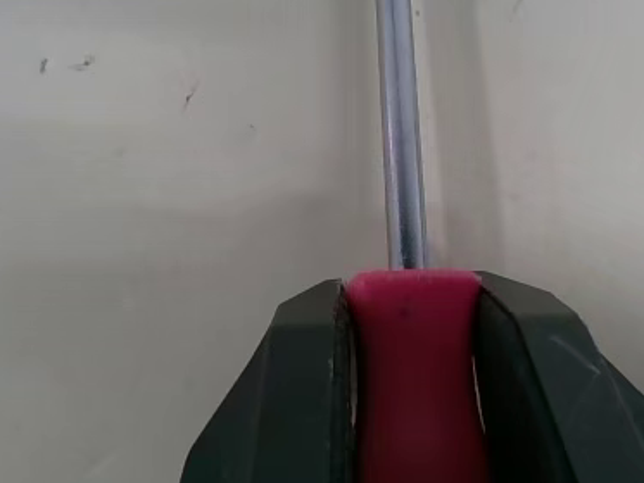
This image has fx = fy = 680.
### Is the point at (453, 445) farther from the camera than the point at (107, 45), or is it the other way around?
Comparing the point at (453, 445) with the point at (107, 45), the object at greater depth is the point at (107, 45).

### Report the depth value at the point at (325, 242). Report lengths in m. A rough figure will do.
The estimated depth of the point at (325, 242) from the camera is 0.11 metres.

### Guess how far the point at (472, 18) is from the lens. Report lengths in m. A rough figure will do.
Relative to the camera, the point at (472, 18) sits at a depth of 0.12 metres.

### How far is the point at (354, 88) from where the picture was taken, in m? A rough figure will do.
The point at (354, 88) appears at a camera distance of 0.12 metres.

